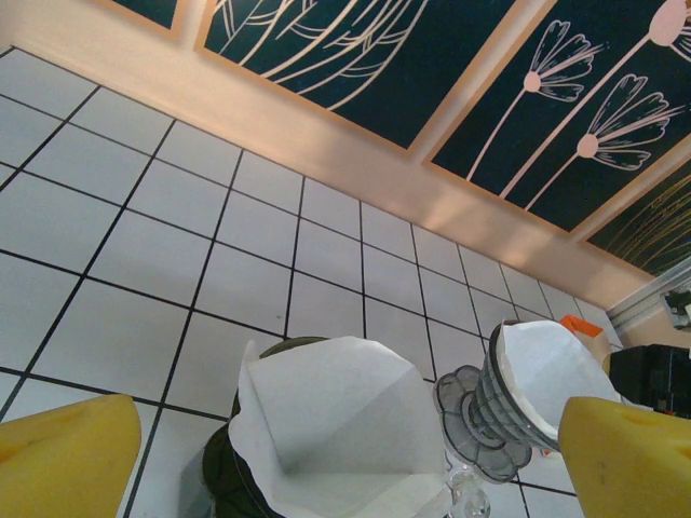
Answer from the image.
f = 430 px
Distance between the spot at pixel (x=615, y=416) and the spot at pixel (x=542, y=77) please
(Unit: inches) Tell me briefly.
Between the spot at pixel (x=615, y=416) and the spot at pixel (x=542, y=77), the distance is 23.4 in.
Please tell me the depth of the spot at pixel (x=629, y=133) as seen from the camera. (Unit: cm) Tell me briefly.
The distance from the camera to the spot at pixel (x=629, y=133) is 62.0 cm.
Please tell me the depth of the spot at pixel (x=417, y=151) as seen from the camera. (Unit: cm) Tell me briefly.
The spot at pixel (x=417, y=151) has a depth from the camera of 63.9 cm.
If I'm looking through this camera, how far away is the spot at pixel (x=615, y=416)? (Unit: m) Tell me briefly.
The distance between the lens and the spot at pixel (x=615, y=416) is 0.079 m.
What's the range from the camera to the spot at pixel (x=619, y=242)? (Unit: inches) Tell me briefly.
Along the camera's viewing axis, the spot at pixel (x=619, y=242) is 30.5 in out.
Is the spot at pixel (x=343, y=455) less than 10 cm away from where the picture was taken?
no
